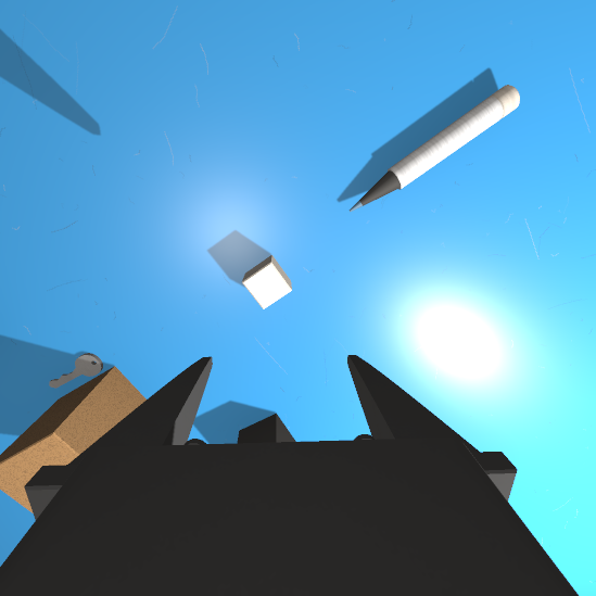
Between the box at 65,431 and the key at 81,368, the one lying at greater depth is the key.
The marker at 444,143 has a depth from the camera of eight inches.
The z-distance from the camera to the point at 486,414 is twelve inches.
